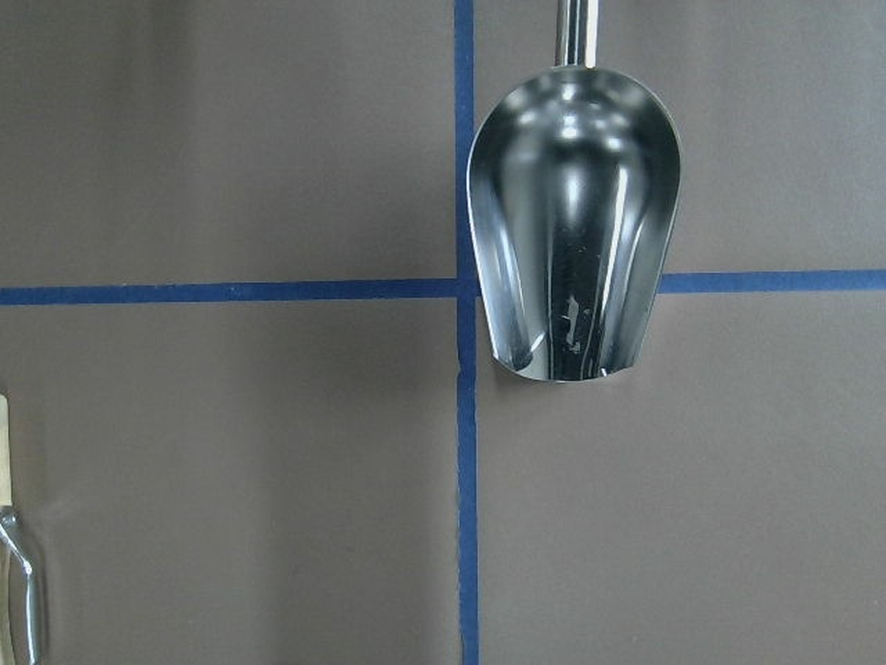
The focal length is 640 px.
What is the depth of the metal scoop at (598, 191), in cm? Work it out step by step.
Physical size ≈ 9.6 cm
Edge pixels: (467, 191), (679, 191)
Apparent size = 679 - 467 = 212 px
Distance = focal length · physical size / apparent size = 640 · 9.6 / 212 = 29.0 cm
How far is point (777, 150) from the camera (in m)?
0.325
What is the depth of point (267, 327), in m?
0.348
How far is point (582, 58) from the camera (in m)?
0.285
